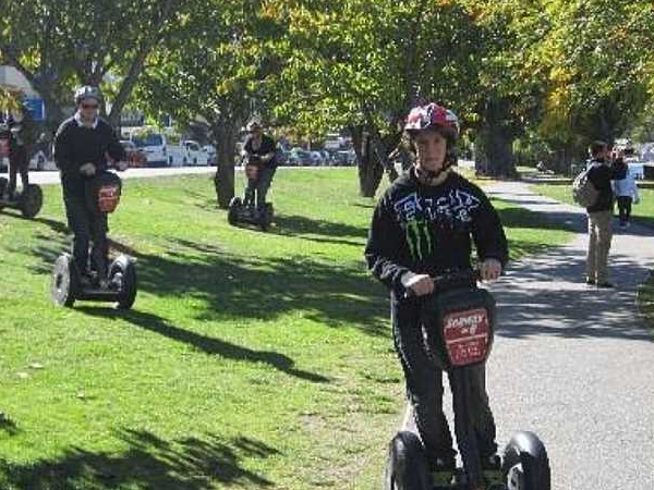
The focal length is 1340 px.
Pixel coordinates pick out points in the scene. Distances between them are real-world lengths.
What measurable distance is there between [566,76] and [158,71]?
14849 mm

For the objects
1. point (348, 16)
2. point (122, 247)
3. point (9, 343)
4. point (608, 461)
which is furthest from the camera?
point (348, 16)

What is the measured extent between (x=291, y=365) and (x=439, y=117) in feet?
16.0

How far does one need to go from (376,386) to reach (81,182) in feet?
11.8

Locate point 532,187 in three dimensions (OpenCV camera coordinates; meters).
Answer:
(8.45, -2.36, 55.33)

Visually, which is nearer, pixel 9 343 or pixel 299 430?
pixel 299 430

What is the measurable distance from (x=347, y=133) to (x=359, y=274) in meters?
26.1

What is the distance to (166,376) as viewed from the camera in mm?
9544

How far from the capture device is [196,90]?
30.6 m

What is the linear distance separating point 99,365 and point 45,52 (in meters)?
8.27

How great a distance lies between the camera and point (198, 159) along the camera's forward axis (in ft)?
231

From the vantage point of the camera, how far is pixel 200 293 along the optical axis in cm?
1460

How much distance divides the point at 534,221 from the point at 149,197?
925cm

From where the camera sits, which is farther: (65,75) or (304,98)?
(304,98)

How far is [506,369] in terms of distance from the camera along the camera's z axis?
34.7ft

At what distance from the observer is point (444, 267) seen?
606 centimetres

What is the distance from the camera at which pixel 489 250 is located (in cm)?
604

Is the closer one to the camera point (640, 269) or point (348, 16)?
point (640, 269)

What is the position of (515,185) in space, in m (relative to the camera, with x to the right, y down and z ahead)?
(7.98, -2.52, 57.07)

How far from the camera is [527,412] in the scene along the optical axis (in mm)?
8863

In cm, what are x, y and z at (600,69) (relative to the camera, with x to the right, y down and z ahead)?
(299, -193, 1472)

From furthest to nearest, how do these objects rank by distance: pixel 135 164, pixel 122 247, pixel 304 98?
1. pixel 135 164
2. pixel 304 98
3. pixel 122 247

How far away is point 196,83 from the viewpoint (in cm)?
3043
